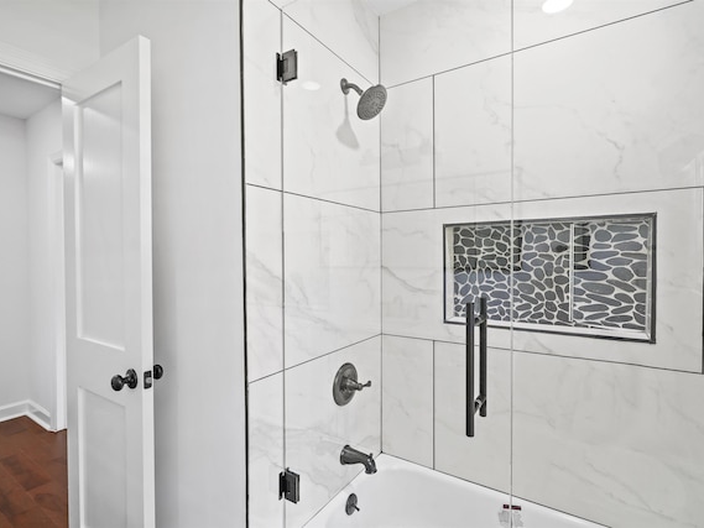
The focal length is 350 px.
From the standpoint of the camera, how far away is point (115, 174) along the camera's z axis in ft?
3.98

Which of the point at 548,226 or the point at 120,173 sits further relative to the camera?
the point at 120,173

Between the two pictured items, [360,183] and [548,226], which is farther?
[360,183]

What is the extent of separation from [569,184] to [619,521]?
0.98m

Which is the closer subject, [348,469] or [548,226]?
[548,226]

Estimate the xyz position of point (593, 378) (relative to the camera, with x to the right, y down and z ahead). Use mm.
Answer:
(696, 331, 973)

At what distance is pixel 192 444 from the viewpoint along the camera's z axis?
1.15 metres

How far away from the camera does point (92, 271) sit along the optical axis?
1.32 metres

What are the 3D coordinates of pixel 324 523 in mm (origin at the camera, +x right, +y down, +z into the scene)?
(-88, 864, 1166)

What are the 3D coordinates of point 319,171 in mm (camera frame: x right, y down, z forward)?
(-102, -303, 1144)

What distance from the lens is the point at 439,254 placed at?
3.62 ft

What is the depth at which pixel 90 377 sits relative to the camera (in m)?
1.32

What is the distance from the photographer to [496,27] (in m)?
1.03

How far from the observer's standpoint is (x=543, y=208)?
99 centimetres

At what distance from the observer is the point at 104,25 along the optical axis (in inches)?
58.6

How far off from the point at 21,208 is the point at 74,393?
0.82 meters

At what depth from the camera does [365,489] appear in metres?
1.24

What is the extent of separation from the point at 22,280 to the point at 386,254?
1641mm

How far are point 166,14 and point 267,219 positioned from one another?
2.71ft

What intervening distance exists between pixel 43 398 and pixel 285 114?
1829 mm

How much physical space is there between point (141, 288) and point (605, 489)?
151 cm
